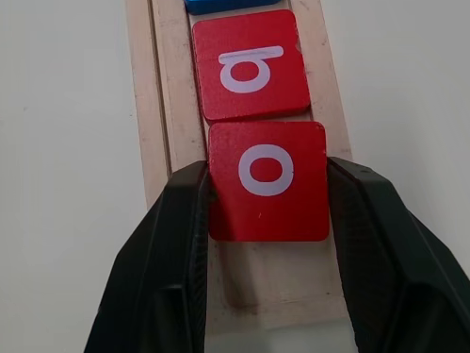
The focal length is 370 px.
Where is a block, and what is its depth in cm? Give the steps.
Position in the image: (267, 164)
Opposite edges: (269, 122), (269, 241)
Apparent span = 241 - 122 = 119 px
Real span ~ 3.0 cm
Depth = focal length * real span / apparent span = 370 * 3.0 / 119 = 9.3 cm
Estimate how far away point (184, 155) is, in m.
0.113
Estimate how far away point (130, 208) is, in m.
0.116
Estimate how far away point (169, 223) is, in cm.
7.0
